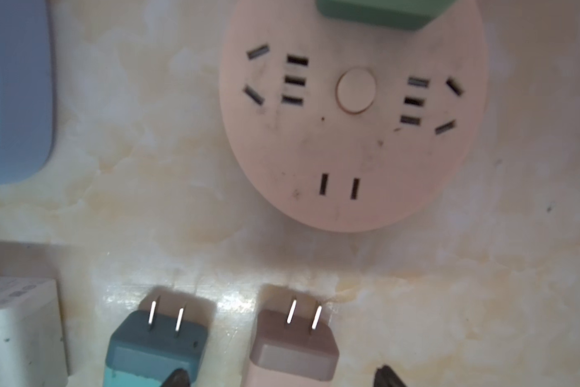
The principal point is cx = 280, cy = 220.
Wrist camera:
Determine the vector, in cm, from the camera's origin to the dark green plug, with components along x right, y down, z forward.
[3.3, -6.2, 8.2]
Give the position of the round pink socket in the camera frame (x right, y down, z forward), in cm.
[2.7, -2.8, 10.7]
